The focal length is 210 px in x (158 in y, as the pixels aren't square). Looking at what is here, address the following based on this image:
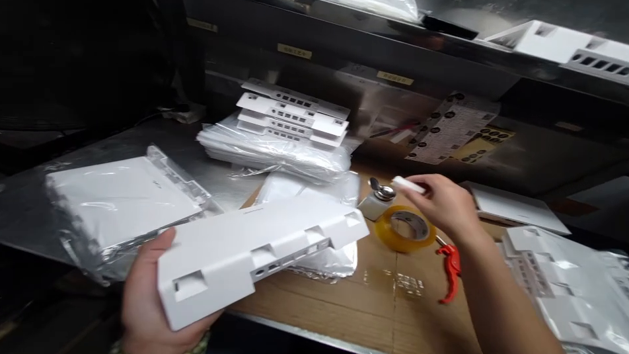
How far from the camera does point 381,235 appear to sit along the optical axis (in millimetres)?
413

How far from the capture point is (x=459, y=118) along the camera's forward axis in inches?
15.97

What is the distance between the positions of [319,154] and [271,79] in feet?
1.08

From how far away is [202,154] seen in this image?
534mm

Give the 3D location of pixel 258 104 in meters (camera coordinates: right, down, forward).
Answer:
(-0.114, -0.198, 0.421)

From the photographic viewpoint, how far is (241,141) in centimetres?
43.2

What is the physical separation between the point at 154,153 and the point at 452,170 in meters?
0.75

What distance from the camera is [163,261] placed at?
21.0 cm

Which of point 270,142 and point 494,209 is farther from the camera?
point 494,209

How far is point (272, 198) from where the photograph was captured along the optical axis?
1.483 feet

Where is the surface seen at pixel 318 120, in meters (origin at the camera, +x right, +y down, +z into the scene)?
(0.008, -0.152, 0.411)

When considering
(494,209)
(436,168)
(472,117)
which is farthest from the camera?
(436,168)

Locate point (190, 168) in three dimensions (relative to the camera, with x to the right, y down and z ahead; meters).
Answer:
(-0.289, -0.027, 0.503)

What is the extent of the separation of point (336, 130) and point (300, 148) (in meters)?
0.09

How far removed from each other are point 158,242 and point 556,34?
1.735ft

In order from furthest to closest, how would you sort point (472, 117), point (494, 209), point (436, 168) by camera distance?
point (436, 168) → point (494, 209) → point (472, 117)

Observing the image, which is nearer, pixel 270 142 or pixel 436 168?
pixel 270 142

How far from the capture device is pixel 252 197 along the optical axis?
45.1cm

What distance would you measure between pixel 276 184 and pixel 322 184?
0.10m

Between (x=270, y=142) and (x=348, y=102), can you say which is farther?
(x=348, y=102)

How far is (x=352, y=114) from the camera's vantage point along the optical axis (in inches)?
23.45

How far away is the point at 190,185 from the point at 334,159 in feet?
0.95

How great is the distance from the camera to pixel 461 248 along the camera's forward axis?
26.0 cm
